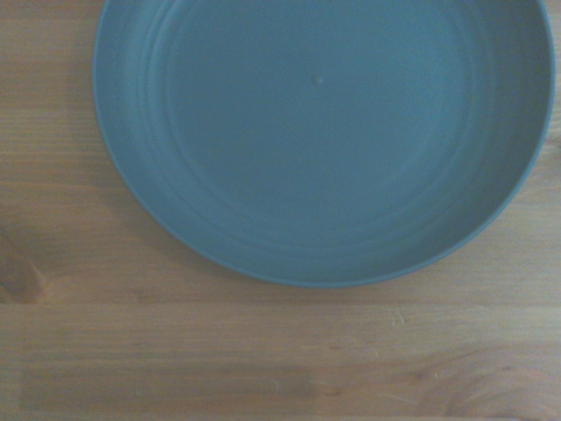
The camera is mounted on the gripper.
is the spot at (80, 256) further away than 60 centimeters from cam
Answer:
no
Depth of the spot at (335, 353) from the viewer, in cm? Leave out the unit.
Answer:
23.5
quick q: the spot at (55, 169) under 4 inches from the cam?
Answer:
no
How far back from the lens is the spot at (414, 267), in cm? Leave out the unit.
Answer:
21.9
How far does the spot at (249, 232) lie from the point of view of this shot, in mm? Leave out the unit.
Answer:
238
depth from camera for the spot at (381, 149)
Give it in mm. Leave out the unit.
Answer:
247
